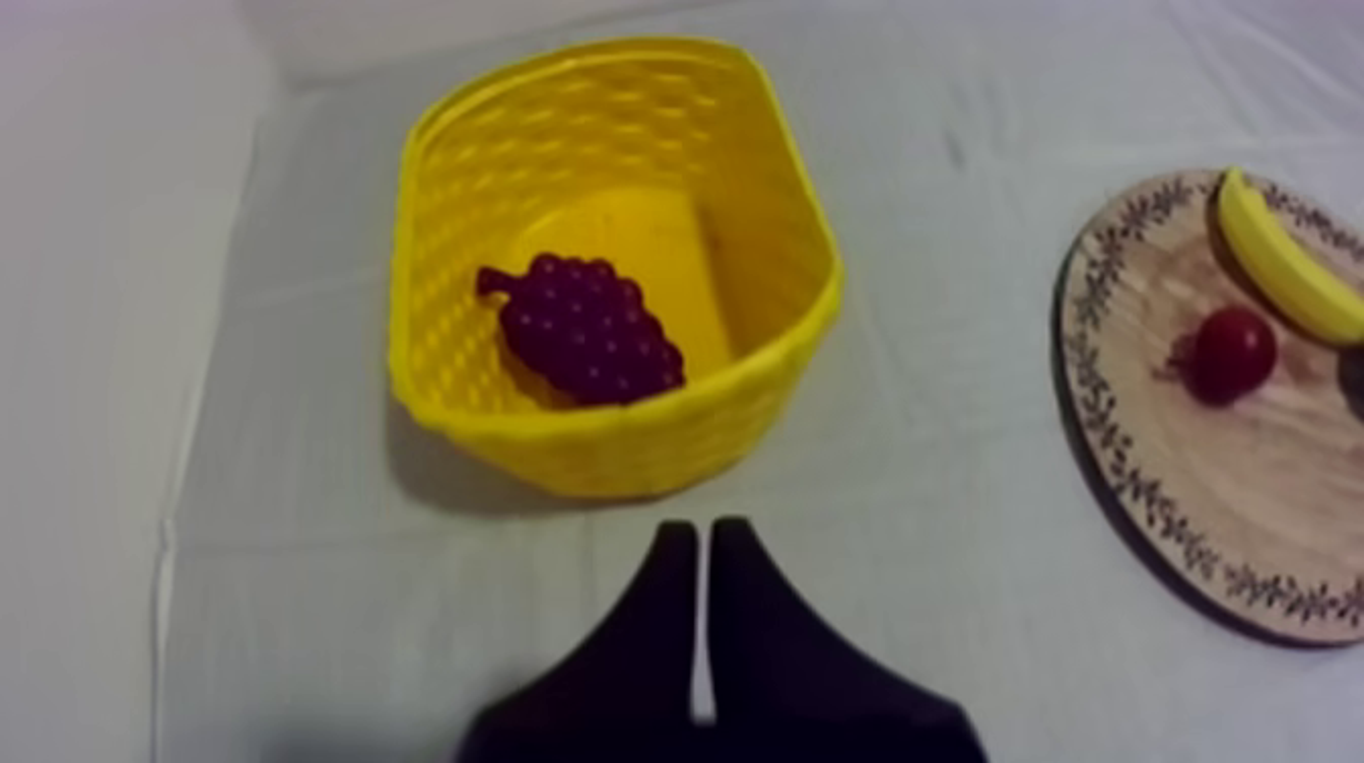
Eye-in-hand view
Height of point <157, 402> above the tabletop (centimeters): 2.7
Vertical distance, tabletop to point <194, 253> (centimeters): 3.1
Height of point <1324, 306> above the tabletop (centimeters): 3.2
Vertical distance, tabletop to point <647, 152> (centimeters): 3.1
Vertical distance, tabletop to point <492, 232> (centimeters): 2.4
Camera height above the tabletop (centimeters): 36.6
